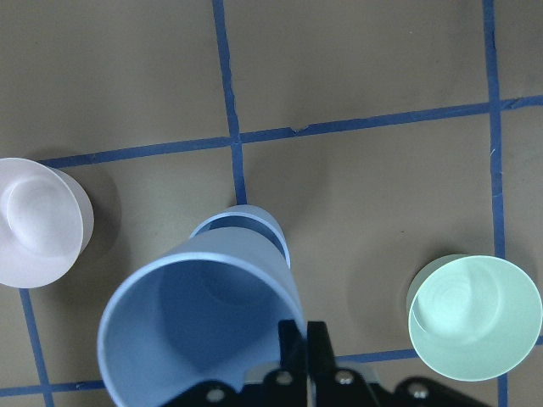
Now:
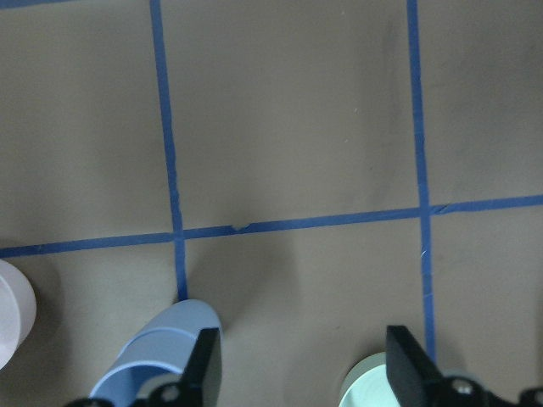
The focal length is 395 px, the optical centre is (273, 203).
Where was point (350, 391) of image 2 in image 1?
[417, 295]
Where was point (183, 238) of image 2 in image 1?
[240, 142]
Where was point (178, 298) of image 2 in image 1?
[236, 203]
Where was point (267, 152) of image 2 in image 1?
[326, 46]
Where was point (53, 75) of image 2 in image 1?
out of view
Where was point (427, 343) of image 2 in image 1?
[496, 246]
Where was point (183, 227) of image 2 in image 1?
[240, 131]
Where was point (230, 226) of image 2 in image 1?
[288, 128]
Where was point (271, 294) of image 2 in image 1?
[331, 199]
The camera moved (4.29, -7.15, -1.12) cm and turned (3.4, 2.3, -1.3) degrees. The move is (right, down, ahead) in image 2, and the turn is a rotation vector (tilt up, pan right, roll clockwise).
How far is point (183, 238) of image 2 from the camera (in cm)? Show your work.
Same point in image 1: (240, 142)
Lens distortion: small
With the camera's turn undone = (240, 142) rotated by (-3.4, -2.3, 1.3) degrees = (225, 165)
Disparity in y = 165 - 238 = -73 px
Pixels from centre = 165 - 203 = -38 px
Depth = (focal length · move down - pixels from centre · move ahead) / disparity = (395 · (-7.15) - (-38) · (-1.12)) / (-73) = (-2824.25 - 42.56) / (-73) = -2866.81 / (-73) = 39.3 cm
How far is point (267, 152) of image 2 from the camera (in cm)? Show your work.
Same point in image 1: (326, 46)
Lens distortion: small
With the camera's turn undone = (326, 46) rotated by (-3.4, -2.3, 1.3) degrees = (312, 74)
Disparity in y = 74 - 152 = -78 px
Pixels from centre = 74 - 203 = -129 px
Depth = (focal length · move down - pixels from centre · move ahead) / disparity = (395 · (-7.15) - (-129) · (-1.12)) / (-78) = (-2824.25 - 144.48) / (-78) = -2968.73 / (-78) = 38.1 cm
